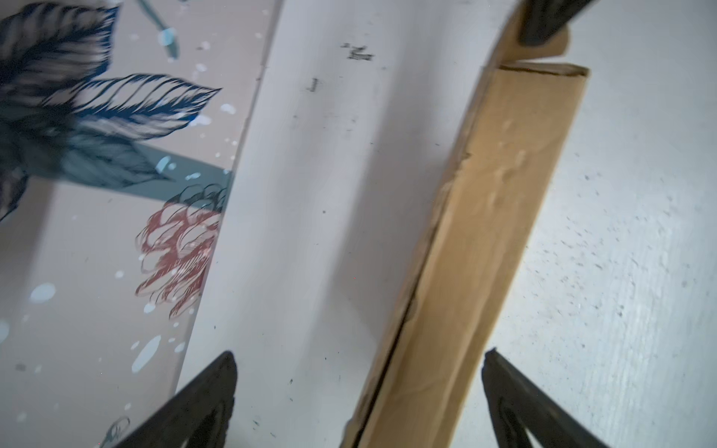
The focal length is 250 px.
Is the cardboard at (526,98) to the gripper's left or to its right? right
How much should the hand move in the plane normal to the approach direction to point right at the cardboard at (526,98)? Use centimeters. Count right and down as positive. (10.1, -8.0)
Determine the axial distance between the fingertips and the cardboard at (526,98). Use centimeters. 9.8
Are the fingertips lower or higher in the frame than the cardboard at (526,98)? lower
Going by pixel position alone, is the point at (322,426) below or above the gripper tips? below
